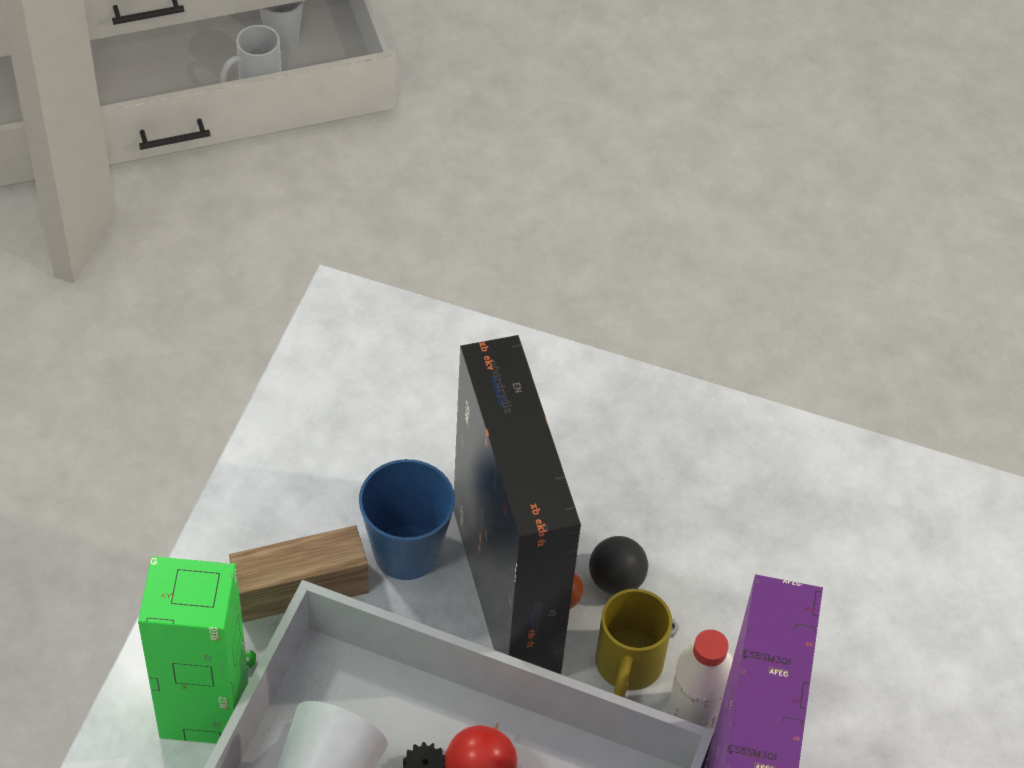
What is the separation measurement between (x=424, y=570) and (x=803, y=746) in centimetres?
39.3

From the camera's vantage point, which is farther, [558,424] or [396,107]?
[396,107]

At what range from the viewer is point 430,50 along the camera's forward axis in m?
3.64

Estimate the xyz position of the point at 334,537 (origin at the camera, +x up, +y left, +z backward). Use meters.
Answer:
(-0.145, 0.167, -2.083)

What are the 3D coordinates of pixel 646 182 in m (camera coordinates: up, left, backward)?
(0.318, -0.212, -3.489)

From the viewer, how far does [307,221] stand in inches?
134.30

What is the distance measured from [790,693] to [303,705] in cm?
44.9

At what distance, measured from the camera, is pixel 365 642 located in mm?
2061

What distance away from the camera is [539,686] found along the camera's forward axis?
2000mm

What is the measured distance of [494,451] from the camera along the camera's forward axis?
188.7 cm

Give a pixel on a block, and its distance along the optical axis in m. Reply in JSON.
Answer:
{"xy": [297, 563], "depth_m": 2.064}

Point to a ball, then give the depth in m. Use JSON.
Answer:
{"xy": [618, 564], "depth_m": 2.081}

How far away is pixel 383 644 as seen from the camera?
2051 mm

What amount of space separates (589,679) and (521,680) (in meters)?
0.09

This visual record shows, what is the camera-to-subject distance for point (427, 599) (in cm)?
211.1

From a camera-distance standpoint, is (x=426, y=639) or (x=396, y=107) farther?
(x=396, y=107)

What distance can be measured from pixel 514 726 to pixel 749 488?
1.174 ft

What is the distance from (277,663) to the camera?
2.01 m

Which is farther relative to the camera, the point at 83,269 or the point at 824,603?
the point at 83,269
